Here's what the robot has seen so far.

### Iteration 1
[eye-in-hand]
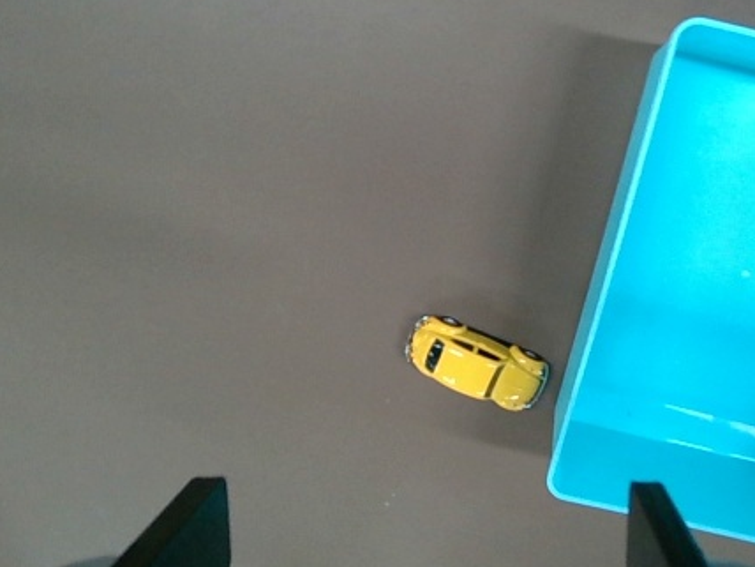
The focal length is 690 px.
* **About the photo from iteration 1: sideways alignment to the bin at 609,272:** 4 in to the right

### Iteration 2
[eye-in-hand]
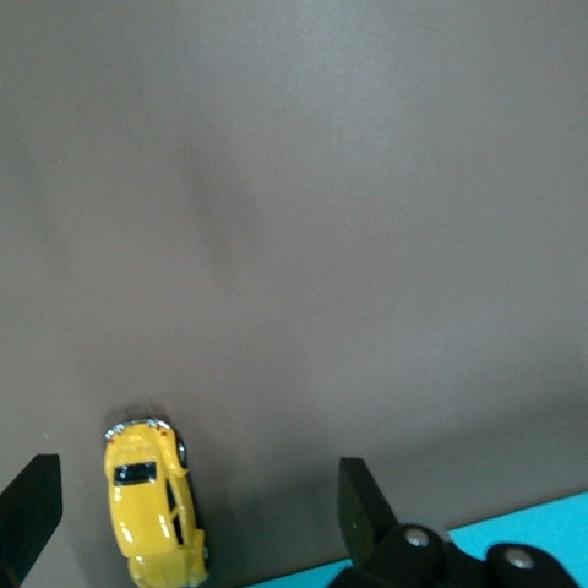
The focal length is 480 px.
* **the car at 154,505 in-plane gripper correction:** 1 in to the left, 3 in down

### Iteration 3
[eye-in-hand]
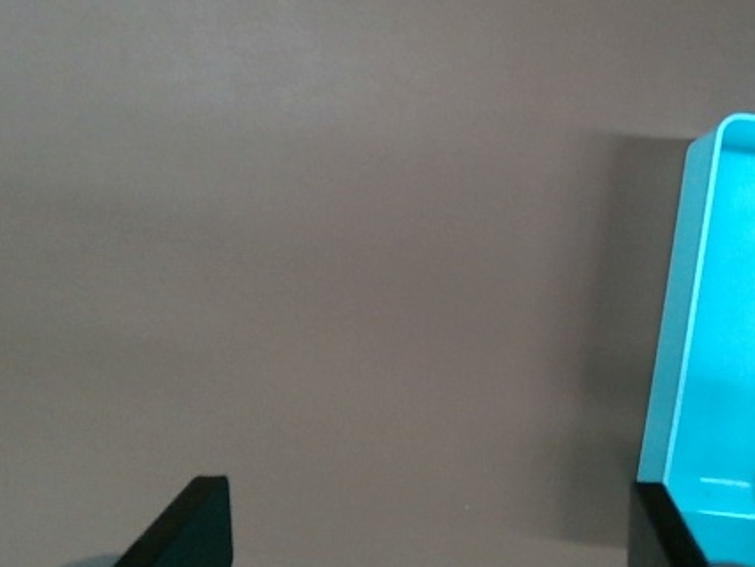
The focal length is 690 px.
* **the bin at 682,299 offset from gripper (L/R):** 6 in to the right
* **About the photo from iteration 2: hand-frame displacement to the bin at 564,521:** 8 in to the right, 3 in down, 4 in forward
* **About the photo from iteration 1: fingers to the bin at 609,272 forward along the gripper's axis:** 10 in
